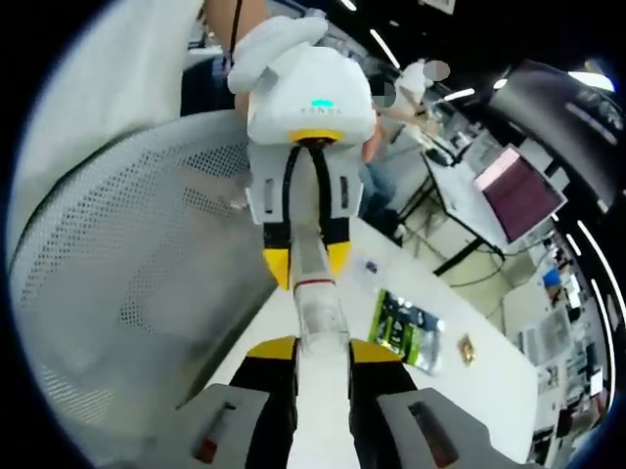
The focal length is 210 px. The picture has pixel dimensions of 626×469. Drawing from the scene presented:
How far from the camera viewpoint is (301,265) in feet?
0.472

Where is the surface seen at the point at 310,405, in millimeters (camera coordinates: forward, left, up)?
(183, 18, -182)

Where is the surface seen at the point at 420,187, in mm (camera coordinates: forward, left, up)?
(1532, -767, 471)

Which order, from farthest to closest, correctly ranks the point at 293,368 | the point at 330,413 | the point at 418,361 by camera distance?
the point at 418,361
the point at 330,413
the point at 293,368

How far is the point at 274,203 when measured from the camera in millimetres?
152

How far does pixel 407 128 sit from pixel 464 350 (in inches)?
60.73

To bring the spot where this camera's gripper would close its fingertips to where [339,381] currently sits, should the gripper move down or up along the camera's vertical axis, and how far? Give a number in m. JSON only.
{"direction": "down", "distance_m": 0.113}

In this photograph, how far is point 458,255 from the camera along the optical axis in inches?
26.53

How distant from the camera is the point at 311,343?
0.340 feet

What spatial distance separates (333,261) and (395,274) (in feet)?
0.733

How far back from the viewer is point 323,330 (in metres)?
0.108

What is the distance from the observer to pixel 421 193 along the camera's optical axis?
1563 millimetres

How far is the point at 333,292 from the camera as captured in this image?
0.128 meters

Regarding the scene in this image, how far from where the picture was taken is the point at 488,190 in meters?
0.514

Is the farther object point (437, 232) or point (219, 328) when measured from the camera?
point (437, 232)

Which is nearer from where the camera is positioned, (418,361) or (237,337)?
(237,337)

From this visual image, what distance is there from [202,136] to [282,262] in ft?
0.429

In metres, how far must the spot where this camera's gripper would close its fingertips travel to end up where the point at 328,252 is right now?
0.070

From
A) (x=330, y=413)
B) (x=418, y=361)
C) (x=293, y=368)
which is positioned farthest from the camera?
(x=418, y=361)

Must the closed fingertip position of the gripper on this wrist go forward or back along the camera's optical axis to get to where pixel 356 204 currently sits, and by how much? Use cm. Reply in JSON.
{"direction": "forward", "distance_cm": 3.8}

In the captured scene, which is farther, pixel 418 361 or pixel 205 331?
pixel 418 361

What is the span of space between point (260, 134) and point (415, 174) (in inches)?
65.31

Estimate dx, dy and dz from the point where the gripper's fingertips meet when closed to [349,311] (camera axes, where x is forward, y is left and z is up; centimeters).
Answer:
(15.4, -2.1, -3.9)

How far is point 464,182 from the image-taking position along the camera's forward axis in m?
0.543

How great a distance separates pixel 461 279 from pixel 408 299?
6.470 feet

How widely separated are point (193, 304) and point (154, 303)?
0.160ft

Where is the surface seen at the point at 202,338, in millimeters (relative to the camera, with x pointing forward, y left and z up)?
(181, 135, -103)
